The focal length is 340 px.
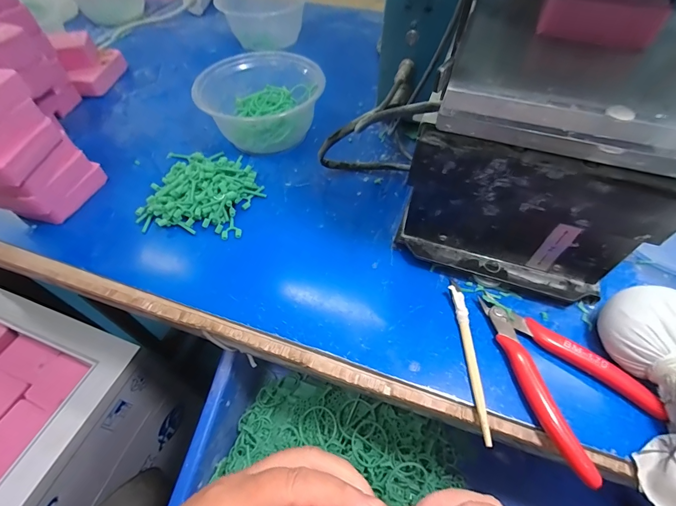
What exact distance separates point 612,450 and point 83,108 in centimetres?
63.0

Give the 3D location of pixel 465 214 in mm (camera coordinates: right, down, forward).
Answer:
(93, -28, 250)

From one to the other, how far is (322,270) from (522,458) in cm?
26.1

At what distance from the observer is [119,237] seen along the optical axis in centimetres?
31.3

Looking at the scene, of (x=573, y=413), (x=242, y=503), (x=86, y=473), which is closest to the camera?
(x=242, y=503)

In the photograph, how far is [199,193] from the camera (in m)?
0.319

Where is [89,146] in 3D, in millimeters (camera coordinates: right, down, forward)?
(-276, -118, 380)

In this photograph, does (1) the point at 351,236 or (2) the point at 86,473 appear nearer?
(1) the point at 351,236

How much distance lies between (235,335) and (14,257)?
22.2 cm

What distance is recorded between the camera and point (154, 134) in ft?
1.319

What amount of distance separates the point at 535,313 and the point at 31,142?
1.390 feet

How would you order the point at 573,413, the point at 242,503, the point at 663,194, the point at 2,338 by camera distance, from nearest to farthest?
the point at 242,503 < the point at 663,194 < the point at 573,413 < the point at 2,338

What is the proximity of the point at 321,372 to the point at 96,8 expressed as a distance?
74.6 cm

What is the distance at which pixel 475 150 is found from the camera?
8.04 inches

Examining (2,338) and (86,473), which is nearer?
(86,473)

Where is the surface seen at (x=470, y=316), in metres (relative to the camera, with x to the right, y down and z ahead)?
(0.101, 0.048, 0.260)

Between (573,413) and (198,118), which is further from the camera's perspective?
(198,118)

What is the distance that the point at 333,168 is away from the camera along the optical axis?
357mm

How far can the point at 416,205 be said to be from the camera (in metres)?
0.262

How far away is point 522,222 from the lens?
237mm

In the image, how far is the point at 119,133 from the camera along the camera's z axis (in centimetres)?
40.1

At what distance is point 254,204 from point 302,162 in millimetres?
77

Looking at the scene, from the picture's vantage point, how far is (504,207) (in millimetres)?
230
